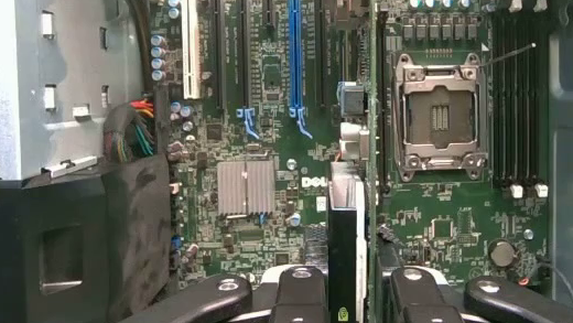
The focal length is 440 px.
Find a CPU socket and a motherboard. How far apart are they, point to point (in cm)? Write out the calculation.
CPU socket: at (441, 130), depth ≈ 35.1 cm
Motherboard: at (265, 83), depth ≈ 34.8 cm
Offset in the image plane ≈ 14.7 cm
Depth offset = 35.1 - 34.8 = 0.3 cm
Straight-line distance = √(offset in the image plane² + depth offset²) = √(14.7² + 0.3²) = 14.7 cm
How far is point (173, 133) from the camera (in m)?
0.34
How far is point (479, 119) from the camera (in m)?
0.35
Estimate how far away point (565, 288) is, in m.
0.34
